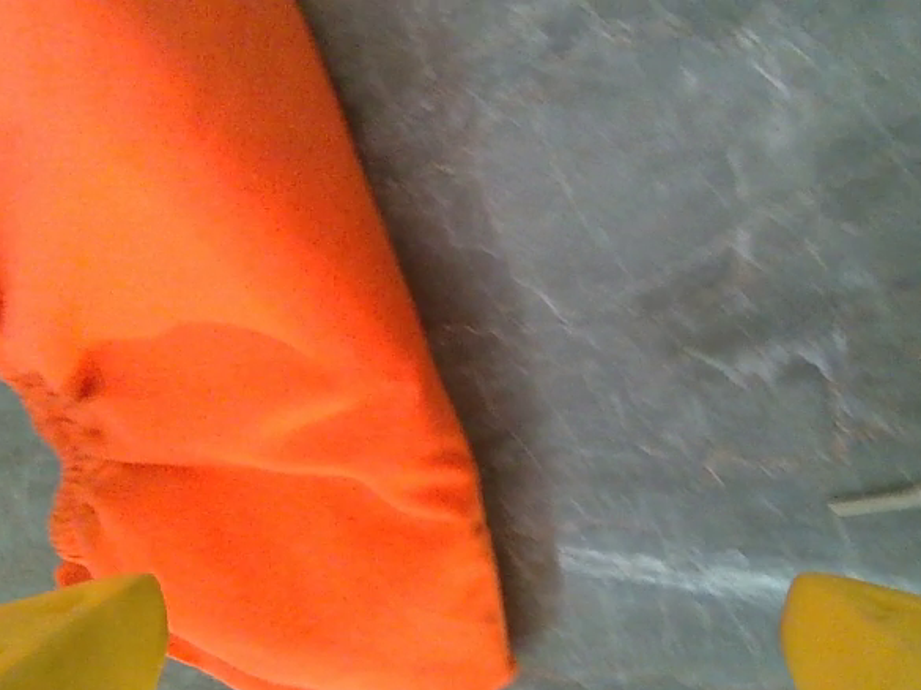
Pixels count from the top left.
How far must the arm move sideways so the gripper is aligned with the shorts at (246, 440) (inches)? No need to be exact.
Compared with the fingertips, the shorts at (246, 440) sits off to the side by 3 inches to the left.
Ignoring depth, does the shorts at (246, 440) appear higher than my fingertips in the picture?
Yes.
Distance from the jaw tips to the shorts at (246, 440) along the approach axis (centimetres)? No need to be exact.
To be level with the shorts at (246, 440), the gripper must still advance 10 centimetres.
